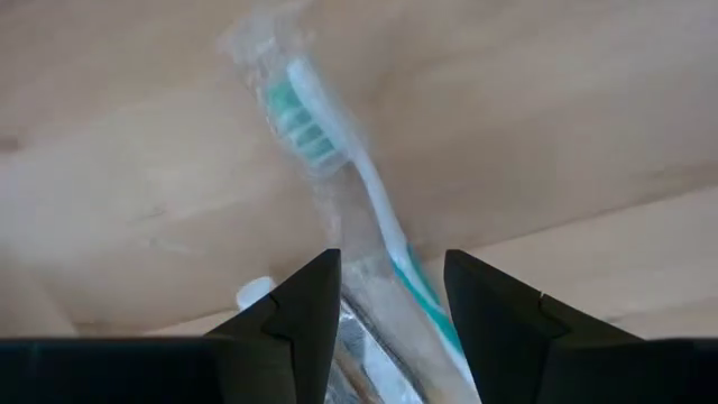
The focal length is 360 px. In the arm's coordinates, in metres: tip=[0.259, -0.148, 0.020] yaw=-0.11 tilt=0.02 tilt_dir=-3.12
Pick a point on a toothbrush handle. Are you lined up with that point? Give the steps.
Toothbrush handle: pixel (420, 288)
Going straight down, the gripper lands at: (390, 228)
Gap right in the image ≈ 0.013 m
Gap up in the image ≈ -0.026 m
Image right, in the arm's axes = (cos(yaw), sin(yaw)) = (cos(-0.11), sin(-0.11)) = (0.994, -0.110)
Image up, in the arm's axes = (-sin(yaw), cos(yaw)) = (0.110, 0.994)
Move = gap right × image right + gap up × image up = 0.013 × (0.994, -0.110) + (-0.026) × (0.110, 0.994) = (0.010, -0.027) m
Target = tip + move = (0.259, -0.148) + (0.010, -0.027) = (0.269, -0.175) m
Length of the move = √(0.010² + (-0.027)²) = 0.029 m
Lined up (within 0.02 m)? 0.029 ≥ 0.02, so no
